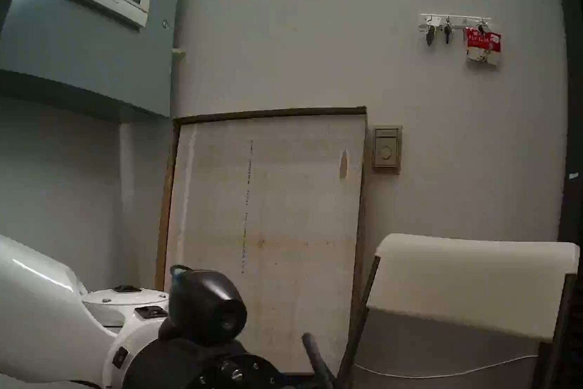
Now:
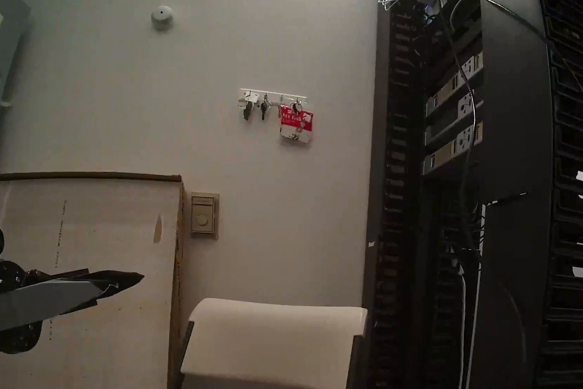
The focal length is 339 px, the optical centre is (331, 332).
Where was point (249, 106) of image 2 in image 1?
[432, 30]
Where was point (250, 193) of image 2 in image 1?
[435, 122]
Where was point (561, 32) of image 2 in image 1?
out of view
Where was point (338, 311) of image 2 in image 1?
[546, 247]
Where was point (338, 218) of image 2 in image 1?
[534, 146]
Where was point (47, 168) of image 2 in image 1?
[229, 110]
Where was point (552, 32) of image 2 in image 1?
out of view
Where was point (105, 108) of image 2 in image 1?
[282, 47]
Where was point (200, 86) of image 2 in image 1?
[378, 16]
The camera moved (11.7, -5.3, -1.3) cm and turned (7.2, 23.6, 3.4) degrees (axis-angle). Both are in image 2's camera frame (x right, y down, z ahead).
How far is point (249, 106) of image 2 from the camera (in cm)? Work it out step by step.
Match in image 1: (432, 30)
Lens distortion: too large to triangulate
Depth ≈ 101.0 cm
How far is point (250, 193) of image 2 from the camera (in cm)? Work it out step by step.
Match in image 1: (435, 122)
Lens distortion: too large to triangulate
Depth ≈ 106.8 cm
